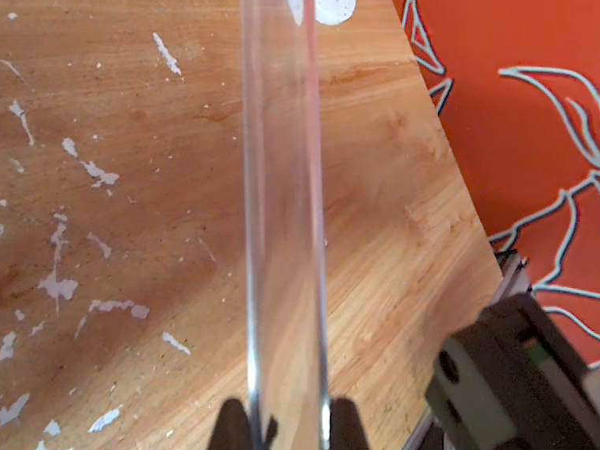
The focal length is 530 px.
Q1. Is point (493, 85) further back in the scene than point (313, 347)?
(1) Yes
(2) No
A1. 1

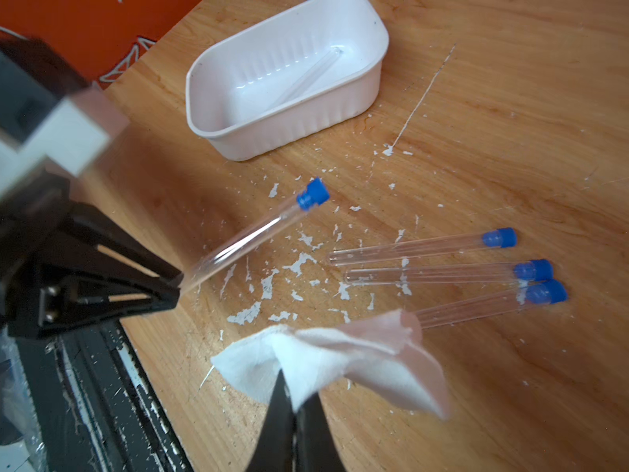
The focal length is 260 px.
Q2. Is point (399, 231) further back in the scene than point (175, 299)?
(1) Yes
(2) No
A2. 1

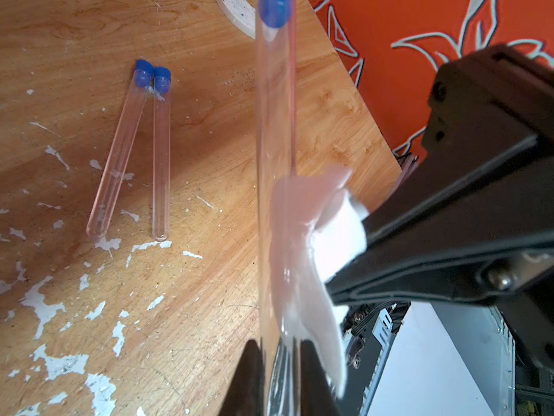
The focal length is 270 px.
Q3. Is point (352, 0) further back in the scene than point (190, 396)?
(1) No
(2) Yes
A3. 2

